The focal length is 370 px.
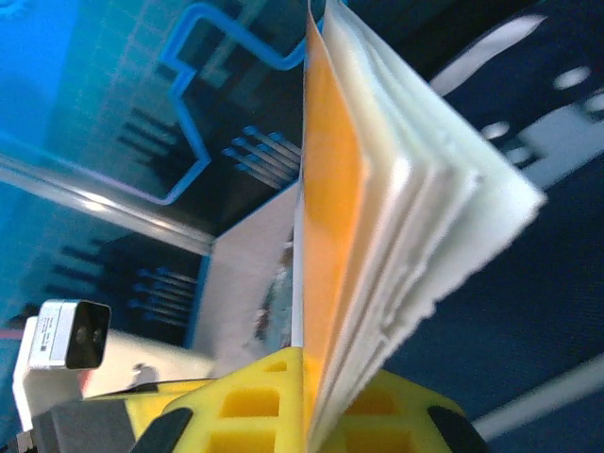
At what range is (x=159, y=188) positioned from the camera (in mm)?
800

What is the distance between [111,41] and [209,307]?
523mm

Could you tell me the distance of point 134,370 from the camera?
1.939ft

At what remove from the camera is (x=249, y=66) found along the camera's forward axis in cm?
52.0

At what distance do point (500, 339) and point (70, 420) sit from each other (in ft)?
0.76

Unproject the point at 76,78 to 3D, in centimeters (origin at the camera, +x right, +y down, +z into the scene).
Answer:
(-35.2, -23.5, 56.7)

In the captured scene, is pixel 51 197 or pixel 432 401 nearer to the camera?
pixel 432 401

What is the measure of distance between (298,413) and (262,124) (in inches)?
23.21

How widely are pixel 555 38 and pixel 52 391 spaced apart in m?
0.44

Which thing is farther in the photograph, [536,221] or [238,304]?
[238,304]

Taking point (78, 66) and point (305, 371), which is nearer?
point (305, 371)

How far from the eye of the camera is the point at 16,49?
53.3 cm

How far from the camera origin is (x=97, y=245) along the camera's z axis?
81.5cm

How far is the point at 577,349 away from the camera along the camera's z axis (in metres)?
0.19

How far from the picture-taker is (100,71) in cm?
55.3

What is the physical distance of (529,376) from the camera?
0.20 m

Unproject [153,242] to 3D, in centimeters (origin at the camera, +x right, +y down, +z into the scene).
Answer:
(-36.4, 2.9, 89.4)
